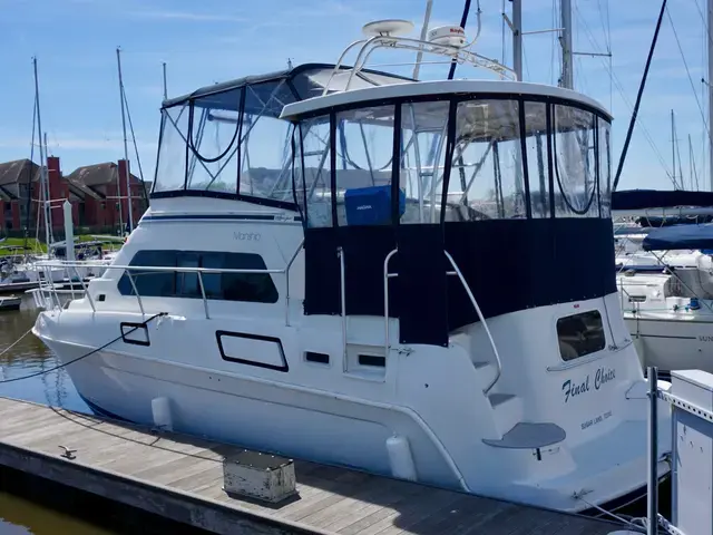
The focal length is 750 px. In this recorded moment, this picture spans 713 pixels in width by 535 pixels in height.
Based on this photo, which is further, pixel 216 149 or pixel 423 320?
pixel 216 149

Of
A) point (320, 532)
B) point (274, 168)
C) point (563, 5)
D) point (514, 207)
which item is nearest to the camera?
point (320, 532)

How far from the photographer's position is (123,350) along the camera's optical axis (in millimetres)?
8273

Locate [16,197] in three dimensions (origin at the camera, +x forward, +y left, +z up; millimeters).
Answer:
(61406, 27908, 5709)

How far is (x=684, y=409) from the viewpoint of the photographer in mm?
3408

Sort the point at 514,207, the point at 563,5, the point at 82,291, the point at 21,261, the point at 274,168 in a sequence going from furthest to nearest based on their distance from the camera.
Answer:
the point at 21,261 → the point at 563,5 → the point at 82,291 → the point at 274,168 → the point at 514,207

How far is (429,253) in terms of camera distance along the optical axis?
19.6ft

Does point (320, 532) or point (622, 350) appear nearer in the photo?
point (320, 532)

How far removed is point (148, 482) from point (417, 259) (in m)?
2.96

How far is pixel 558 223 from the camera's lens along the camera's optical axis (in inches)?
257

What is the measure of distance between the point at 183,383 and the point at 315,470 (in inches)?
80.2

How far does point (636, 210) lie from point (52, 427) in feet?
30.4

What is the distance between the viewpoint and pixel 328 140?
658 cm

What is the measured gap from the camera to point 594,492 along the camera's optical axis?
5.85m

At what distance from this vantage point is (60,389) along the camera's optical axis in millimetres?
14078

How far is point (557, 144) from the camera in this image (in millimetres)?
6602

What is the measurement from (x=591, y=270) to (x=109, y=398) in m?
5.76

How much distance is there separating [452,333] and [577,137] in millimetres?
2250

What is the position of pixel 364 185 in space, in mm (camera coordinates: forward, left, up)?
(6527, -73, 714)

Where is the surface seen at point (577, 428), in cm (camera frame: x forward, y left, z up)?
(633, -187, -136)

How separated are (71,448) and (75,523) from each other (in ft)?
2.65

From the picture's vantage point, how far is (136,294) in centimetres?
813
